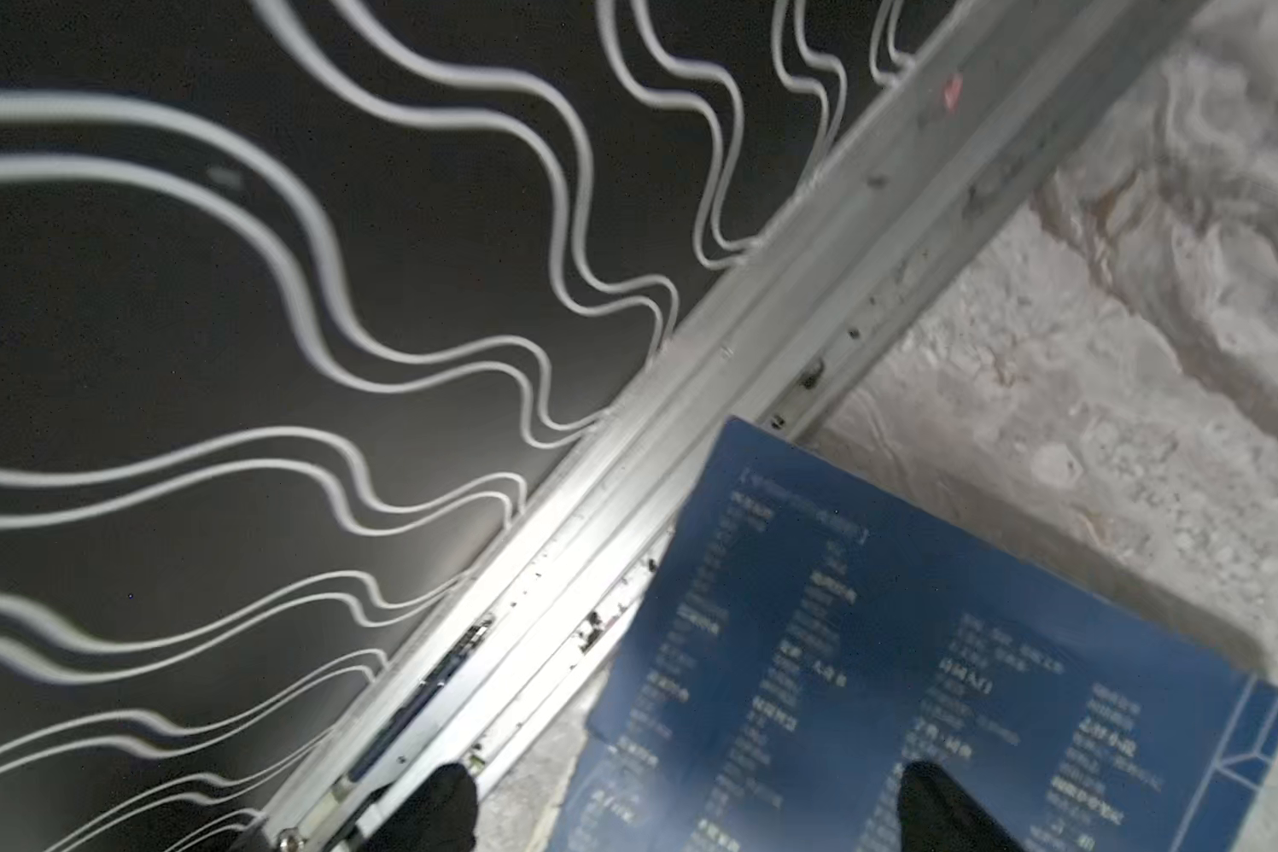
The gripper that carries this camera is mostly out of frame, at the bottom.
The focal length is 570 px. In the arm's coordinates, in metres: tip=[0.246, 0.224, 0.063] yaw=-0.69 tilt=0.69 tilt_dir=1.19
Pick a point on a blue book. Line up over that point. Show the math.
Blue book: pixel (843, 640)
Where the gripper would land: (743, 745)
Error right in the image: about 0.025 m
Error up in the image: about 0.023 m
Image right, in the arm's axes = (cos(yaw), sin(yaw)) = (cos(-0.69), sin(-0.69)) = (0.771, -0.637)
Image up, in the arm's axes = (-sin(yaw), cos(yaw)) = (0.637, 0.771)
Move = error right * image right + error up * image up = 0.025 * (0.771, -0.637) + 0.023 * (0.637, 0.771) = (0.034, 0.002) m
Goal = tip + move = (0.246, 0.224) + (0.034, 0.002) = (0.280, 0.226) m
Distance to move = sqrt(0.034^2 + 0.002^2) = 0.034 m
Lined up to begin with (within 0.02 m)? 0.034 >= 0.02, so no
